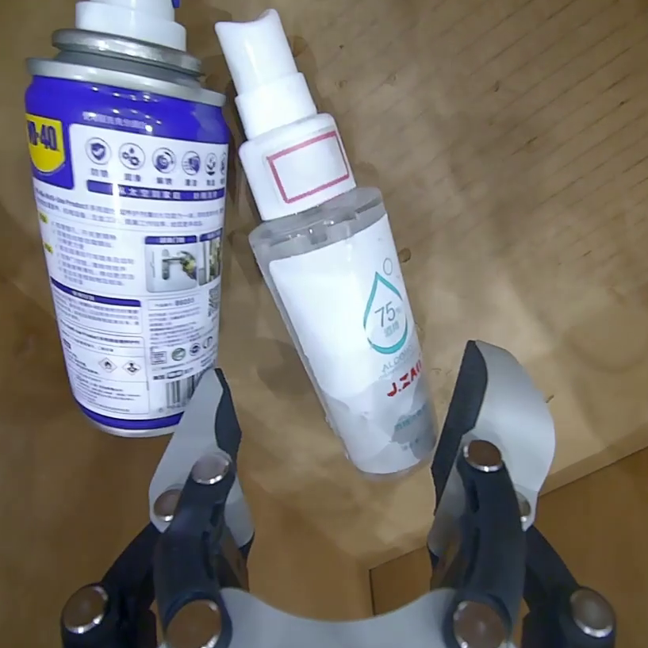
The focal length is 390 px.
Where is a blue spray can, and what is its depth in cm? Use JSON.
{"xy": [128, 251], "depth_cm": 9.2}
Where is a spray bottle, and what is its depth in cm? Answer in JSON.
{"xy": [335, 281], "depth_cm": 9.9}
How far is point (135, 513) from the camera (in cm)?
13.0
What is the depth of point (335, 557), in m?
0.212
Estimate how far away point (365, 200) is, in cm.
9.8
